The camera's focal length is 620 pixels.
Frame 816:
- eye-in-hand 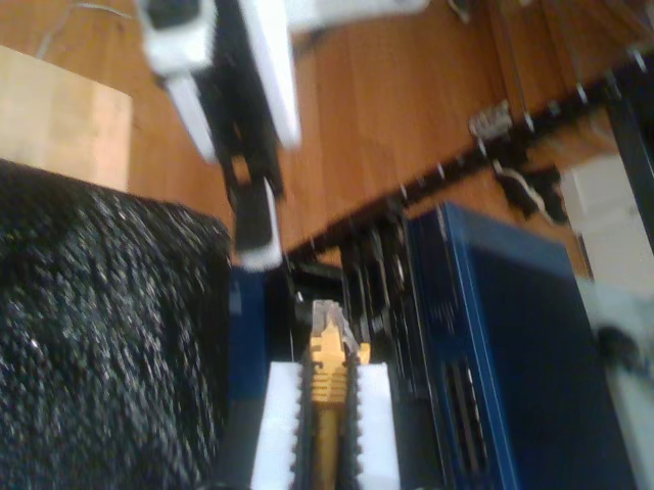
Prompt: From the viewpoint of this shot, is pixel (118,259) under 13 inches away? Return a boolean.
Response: False

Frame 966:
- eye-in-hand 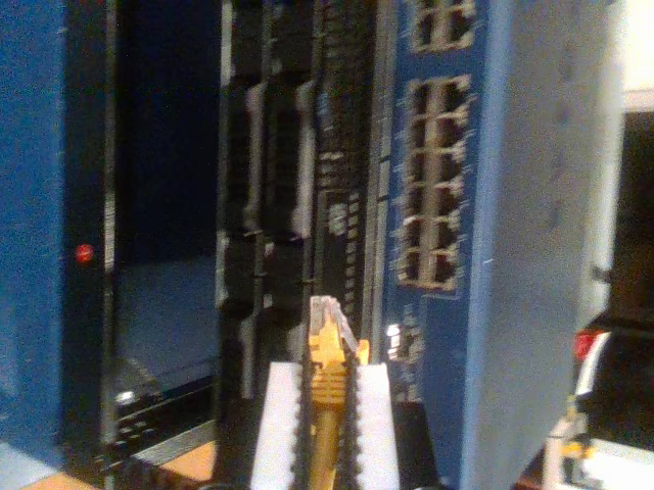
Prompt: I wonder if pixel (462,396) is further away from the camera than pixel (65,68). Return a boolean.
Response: False

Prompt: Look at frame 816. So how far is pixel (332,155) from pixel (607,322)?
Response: ~61.0 inches

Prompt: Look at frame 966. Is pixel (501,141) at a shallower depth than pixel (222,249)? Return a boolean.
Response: True

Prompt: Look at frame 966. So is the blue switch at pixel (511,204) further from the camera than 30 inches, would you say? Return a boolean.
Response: False

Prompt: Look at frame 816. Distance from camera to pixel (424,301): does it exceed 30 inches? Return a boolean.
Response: False

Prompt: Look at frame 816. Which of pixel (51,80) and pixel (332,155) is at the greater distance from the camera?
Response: Pixel (332,155)

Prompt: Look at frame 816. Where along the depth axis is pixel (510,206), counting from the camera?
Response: ~114.8 inches

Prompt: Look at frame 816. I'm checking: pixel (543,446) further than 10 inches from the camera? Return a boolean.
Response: True

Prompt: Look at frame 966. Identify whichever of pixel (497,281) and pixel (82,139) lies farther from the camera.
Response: Pixel (82,139)

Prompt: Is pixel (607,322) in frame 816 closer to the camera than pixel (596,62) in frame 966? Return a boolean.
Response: False

